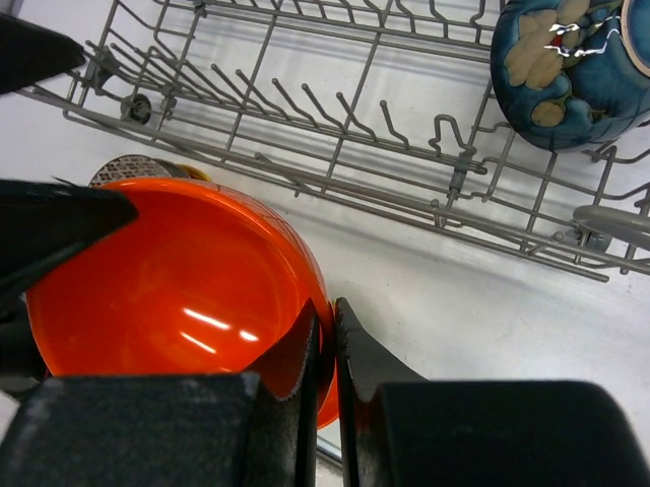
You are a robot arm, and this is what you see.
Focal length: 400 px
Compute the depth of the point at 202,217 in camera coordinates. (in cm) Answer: Approximately 16.1 cm.
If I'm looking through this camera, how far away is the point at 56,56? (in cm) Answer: Approximately 17.7 cm.
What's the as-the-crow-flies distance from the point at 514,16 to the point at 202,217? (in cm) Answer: I get 23.1 cm.
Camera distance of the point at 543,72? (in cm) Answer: That's 23.8 cm.
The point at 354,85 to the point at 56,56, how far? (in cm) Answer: The distance is about 26.4 cm.
